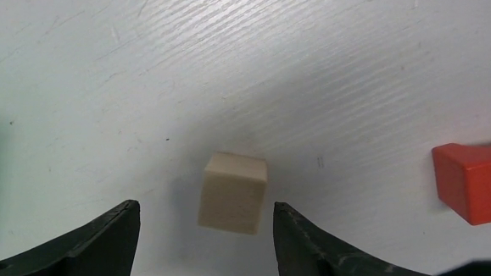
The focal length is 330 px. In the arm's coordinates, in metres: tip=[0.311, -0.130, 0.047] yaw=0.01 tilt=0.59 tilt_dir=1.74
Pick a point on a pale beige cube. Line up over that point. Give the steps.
Pale beige cube: at (235, 179)
Where the gripper would land: (206, 205)
Gap right in the image ≈ 0.013 m
Gap up in the image ≈ 0.014 m
Image right, in the arm's axes = (cos(yaw), sin(yaw)) = (cos(0.01), sin(0.01)) = (1.000, 0.010)
Image up, in the arm's axes = (-sin(yaw), cos(yaw)) = (-0.010, 1.000)
Move = gap right × image right + gap up × image up = 0.013 × (1.000, 0.010) + 0.014 × (-0.010, 1.000) = (0.013, 0.014) m
Target = tip + move = (0.311, -0.130) + (0.013, 0.014) = (0.324, -0.116) m
Distance to move = √(0.013² + 0.014²) = 0.019 m
Lined up before the move (within 0.02 m)? 0.019 < 0.02, so yes
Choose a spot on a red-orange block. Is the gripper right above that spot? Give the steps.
Red-orange block: at (463, 168)
Where the gripper would land: (206, 205)
Gap right in the image ≈ 0.109 m
Gap up in the image ≈ 0.021 m
Image right, in the arm's axes = (cos(yaw), sin(yaw)) = (cos(0.01), sin(0.01)) = (1.000, 0.010)
Image up, in the arm's axes = (-sin(yaw), cos(yaw)) = (-0.010, 1.000)
Move = gap right × image right + gap up × image up = 0.109 × (1.000, 0.010) + 0.021 × (-0.010, 1.000) = (0.109, 0.022) m
Target = tip + move = (0.311, -0.130) + (0.109, 0.022) = (0.420, -0.108) m
Distance to move = √(0.109² + 0.022²) = 0.111 m
Lined up (within 0.02 m)? 0.111 ≥ 0.02, so no
